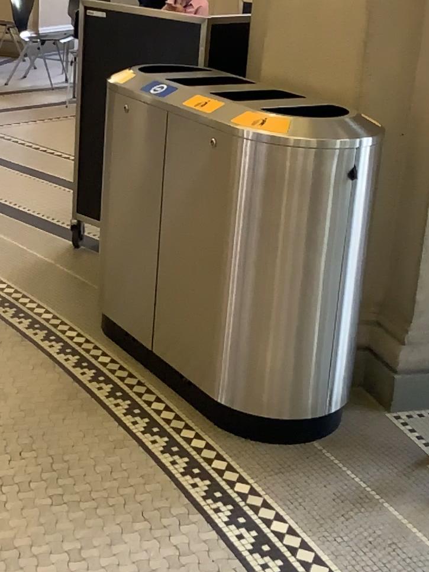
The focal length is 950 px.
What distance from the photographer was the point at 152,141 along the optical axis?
3085mm

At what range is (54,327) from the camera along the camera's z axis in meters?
3.66

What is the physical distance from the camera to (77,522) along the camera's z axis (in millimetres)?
2561

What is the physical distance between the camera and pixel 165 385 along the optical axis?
10.8ft

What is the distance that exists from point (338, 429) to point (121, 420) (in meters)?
0.70

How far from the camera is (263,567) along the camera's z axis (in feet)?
8.07

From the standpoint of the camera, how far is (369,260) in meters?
3.41

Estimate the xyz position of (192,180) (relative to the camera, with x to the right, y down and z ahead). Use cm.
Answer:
(-7, -33, 295)

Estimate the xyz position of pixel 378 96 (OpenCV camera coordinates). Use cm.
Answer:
(55, -63, 315)

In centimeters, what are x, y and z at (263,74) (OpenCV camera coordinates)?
(19, -80, 352)

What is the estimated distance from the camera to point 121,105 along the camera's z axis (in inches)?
128

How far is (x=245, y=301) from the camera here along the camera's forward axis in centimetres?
287

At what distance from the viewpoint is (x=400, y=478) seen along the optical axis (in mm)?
2900
